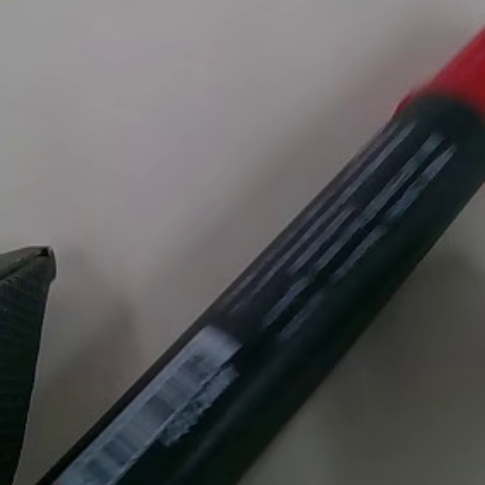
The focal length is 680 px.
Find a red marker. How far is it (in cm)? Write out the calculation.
Pixel: (294, 335)
Opposite edges: (240, 275), (334, 366)
Apparent size = √((334 - 240)² + (366 - 275)²) = 131 px
Real size ≈ 1.7 cm
Distance = focal length × real size / apparent size = 680 × 1.7 / 131 = 8.8 cm
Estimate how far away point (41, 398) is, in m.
0.095
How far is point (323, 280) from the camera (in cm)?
8.8
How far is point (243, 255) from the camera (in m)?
0.106
